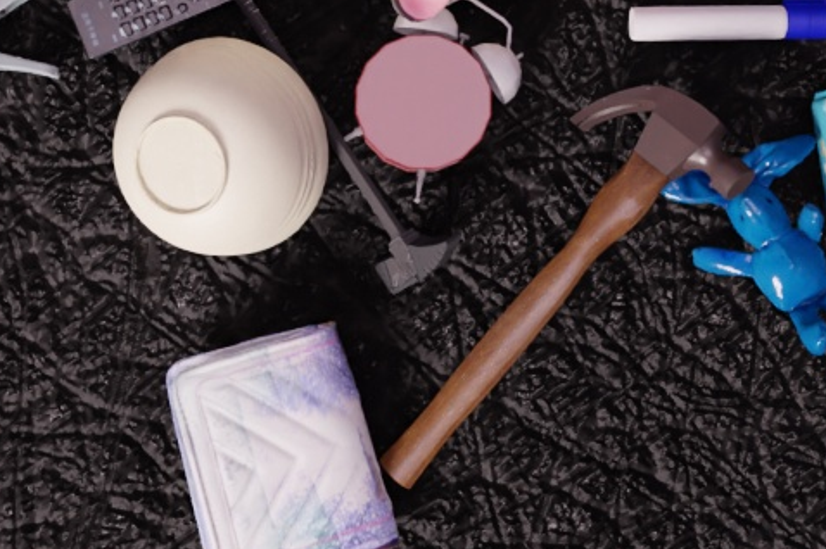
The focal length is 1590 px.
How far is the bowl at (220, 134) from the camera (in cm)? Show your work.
Edge pixels: (220, 37), (220, 257)
Actual size across the line of sight ≈ 14.6 cm
Apparent size = 257 - 37 = 220 px
Depth = focal length × actual size / apparent size = 1590 × 14.6 / 220 = 105.5 cm
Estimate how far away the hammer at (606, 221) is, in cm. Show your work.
Edge pixels: (380, 464), (728, 152)
Actual size across the line of sight ≈ 31.3 cm
Apparent size = √((728 - 380)² + (464 - 152)²) = 467 px
Depth = focal length × actual size / apparent size = 1590 × 31.3 / 467 = 106.6 cm
